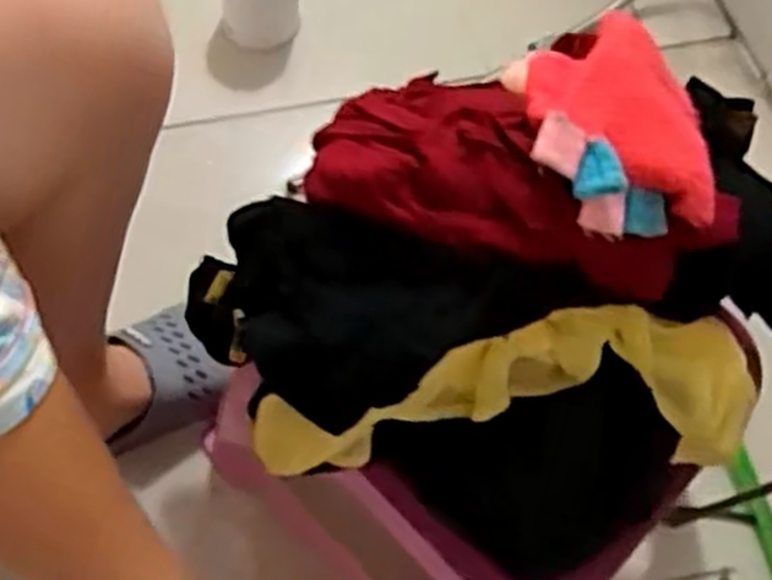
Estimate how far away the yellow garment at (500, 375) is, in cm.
46.9
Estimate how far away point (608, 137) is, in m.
0.418
